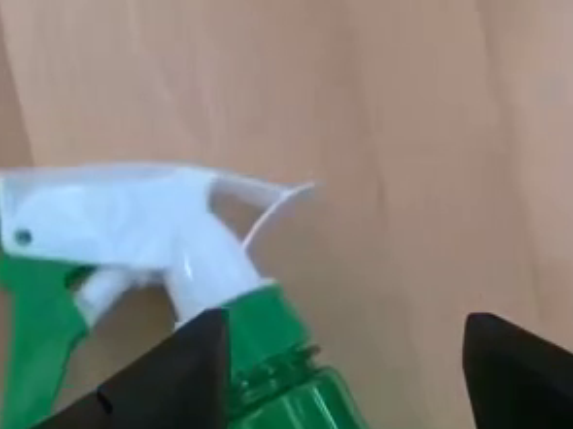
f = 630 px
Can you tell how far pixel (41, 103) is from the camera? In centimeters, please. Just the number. 16.4
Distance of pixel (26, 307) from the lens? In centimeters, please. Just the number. 14.4
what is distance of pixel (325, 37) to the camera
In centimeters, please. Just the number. 18.7
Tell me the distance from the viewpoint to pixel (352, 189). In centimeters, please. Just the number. 18.7
